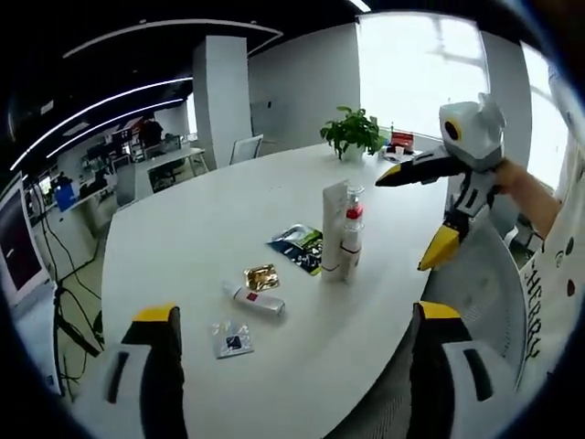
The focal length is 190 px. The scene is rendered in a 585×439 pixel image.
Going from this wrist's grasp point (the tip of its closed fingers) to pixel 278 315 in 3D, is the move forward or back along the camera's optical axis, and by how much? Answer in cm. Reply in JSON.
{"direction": "forward", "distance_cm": 15.0}

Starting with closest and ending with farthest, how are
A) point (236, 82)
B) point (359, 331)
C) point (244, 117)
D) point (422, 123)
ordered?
point (359, 331) → point (422, 123) → point (236, 82) → point (244, 117)

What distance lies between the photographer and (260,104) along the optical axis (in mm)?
3199

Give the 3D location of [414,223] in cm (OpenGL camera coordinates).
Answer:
(35.3, -1.4, -50.0)

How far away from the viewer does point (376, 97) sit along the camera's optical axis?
6.541ft

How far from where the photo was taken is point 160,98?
3674 millimetres

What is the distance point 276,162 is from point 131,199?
1494 mm

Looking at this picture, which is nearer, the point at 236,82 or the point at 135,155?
the point at 236,82

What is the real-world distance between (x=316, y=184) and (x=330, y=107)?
226.0 centimetres

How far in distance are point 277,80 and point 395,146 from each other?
2.614 m

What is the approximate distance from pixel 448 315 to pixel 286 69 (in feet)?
11.744

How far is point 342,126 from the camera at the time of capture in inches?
39.30

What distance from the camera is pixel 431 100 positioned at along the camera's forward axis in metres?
1.523

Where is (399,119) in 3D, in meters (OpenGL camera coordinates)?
(1.304, 1.252, -1.941)

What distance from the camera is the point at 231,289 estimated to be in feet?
1.012

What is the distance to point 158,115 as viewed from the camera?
12.789ft

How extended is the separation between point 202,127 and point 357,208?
3057 millimetres

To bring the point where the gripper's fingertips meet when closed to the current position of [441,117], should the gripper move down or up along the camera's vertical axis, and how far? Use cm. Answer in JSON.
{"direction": "up", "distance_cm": 16.6}

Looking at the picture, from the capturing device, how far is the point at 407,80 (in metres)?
1.605

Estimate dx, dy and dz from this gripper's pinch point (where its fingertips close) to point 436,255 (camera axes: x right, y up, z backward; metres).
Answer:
(0.132, 0.017, -0.018)

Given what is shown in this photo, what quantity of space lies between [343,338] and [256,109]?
3.949 m

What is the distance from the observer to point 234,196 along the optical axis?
0.723m

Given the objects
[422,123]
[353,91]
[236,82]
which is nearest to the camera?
[422,123]

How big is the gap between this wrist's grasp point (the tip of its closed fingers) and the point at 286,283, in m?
0.242

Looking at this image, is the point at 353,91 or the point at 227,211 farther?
the point at 353,91

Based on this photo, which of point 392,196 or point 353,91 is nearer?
point 392,196

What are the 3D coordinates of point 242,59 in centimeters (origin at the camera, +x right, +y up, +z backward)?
(-85.2, 252.6, -220.5)
